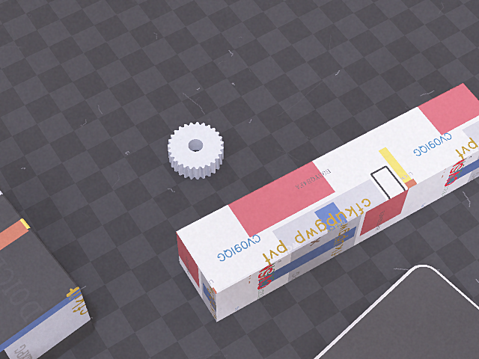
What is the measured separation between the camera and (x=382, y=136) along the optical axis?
0.540m

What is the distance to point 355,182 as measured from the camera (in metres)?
0.524

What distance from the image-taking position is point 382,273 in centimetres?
54.0

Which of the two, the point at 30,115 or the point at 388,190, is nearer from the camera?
the point at 388,190

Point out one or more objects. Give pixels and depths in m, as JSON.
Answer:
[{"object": "gear", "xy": [191, 143], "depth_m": 0.575}]

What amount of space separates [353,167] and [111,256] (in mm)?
153

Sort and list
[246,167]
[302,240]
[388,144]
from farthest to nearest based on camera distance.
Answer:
[246,167] → [388,144] → [302,240]

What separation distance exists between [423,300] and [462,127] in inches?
4.17

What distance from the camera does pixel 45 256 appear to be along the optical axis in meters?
0.477

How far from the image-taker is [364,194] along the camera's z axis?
52.0cm

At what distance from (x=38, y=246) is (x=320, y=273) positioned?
0.166 meters

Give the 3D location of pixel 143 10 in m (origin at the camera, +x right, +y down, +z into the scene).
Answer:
(-0.068, -0.119, 0.642)

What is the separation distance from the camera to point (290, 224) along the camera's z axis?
510mm

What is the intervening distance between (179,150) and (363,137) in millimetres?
114

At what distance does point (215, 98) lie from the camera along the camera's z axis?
604mm

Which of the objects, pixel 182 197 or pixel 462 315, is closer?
pixel 462 315

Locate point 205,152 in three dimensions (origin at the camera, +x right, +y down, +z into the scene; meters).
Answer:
(-0.021, -0.016, 0.567)

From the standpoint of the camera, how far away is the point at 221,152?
572mm
